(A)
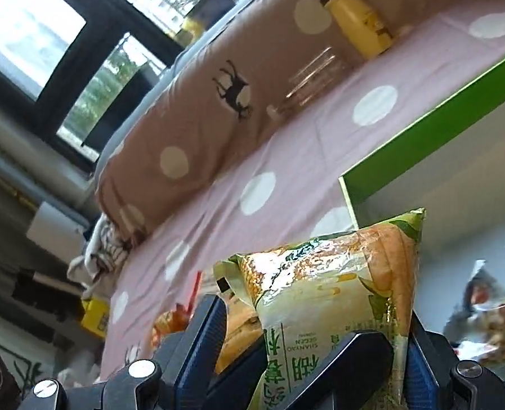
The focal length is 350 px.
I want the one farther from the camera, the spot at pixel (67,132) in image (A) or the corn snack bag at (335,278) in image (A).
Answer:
spot at pixel (67,132) in image (A)
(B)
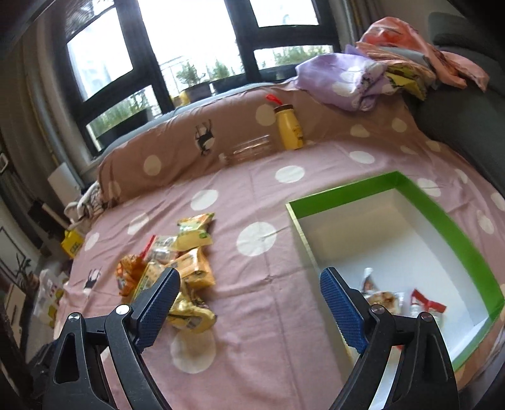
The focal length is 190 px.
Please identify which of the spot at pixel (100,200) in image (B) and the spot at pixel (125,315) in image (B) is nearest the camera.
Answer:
spot at pixel (125,315) in image (B)
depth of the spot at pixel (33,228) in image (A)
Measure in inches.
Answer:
44.9
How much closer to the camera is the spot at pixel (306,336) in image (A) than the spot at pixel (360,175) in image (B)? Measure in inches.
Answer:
10.5
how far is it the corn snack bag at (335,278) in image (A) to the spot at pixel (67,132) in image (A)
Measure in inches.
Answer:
64.4
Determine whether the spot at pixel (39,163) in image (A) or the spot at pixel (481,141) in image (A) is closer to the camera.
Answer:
spot at pixel (481,141) in image (A)
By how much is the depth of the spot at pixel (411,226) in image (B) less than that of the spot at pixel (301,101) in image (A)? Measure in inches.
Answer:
13.1
